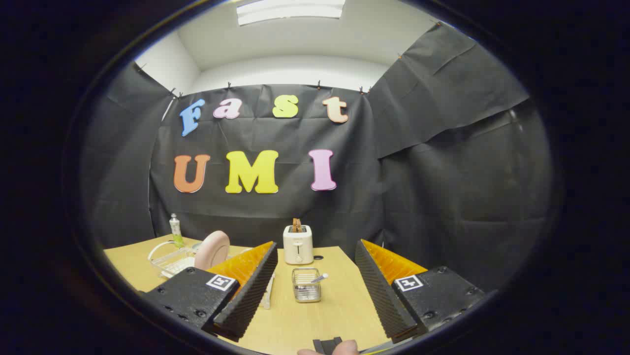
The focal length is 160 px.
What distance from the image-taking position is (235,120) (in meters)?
0.955

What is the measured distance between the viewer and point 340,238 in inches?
38.42

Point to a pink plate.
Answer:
(212, 249)

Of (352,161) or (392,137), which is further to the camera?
(352,161)

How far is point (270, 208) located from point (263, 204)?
4.9cm

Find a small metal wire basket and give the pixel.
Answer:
(306,285)

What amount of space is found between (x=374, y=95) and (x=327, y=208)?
3.611 ft

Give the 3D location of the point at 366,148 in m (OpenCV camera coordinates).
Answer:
(0.336, -0.275, 1.083)

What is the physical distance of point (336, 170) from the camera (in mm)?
1041

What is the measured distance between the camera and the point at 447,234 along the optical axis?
49.6 centimetres

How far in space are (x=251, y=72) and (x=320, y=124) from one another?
1.030 m

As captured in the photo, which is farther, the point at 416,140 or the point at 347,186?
the point at 347,186

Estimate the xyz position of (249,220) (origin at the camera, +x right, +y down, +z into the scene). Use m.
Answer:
(-0.426, 0.273, 0.877)

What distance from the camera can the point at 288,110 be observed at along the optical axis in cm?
106.1

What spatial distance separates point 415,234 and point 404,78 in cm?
109.9

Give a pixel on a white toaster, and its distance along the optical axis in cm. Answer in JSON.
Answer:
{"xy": [298, 244], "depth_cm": 59.6}

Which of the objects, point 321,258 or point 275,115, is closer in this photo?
point 321,258

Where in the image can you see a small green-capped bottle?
[175,230]

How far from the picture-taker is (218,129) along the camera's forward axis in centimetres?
91.5

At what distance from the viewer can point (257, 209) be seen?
35.51 inches

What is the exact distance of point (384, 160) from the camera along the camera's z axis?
3.376 feet

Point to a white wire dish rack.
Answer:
(170, 260)
